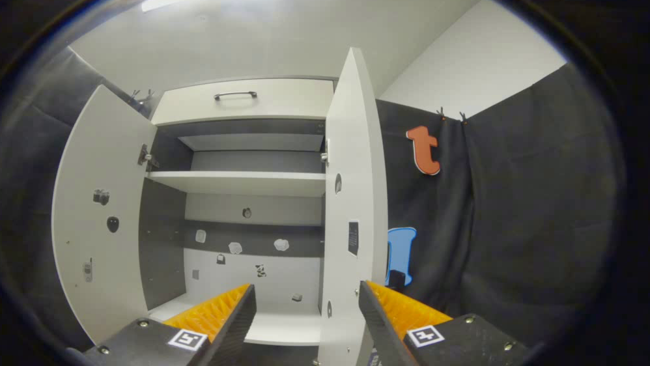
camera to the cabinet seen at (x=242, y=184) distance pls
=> 50.0 centimetres.
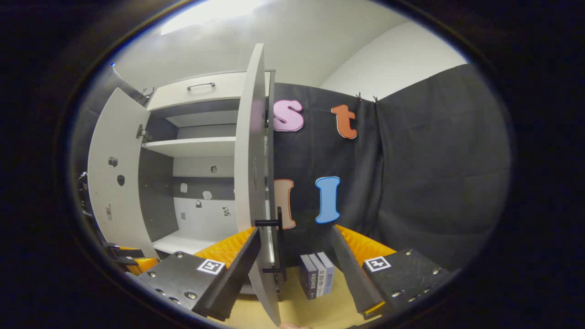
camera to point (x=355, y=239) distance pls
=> 10.7 centimetres.
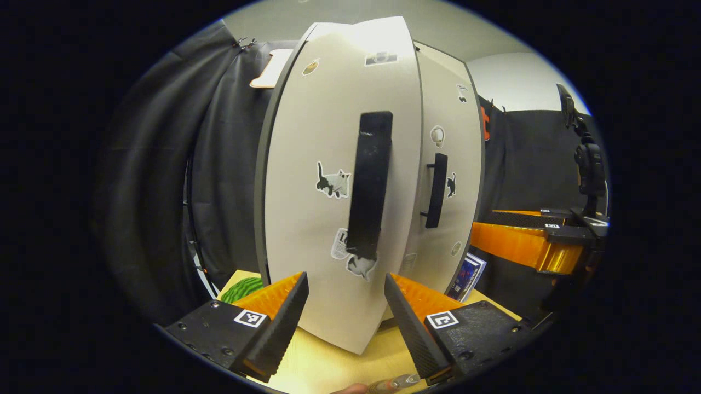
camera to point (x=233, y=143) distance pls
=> 53.8 centimetres.
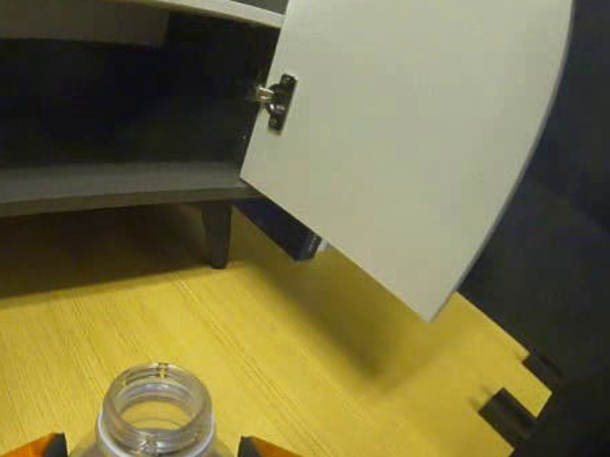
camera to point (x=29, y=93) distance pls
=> 45.9 centimetres.
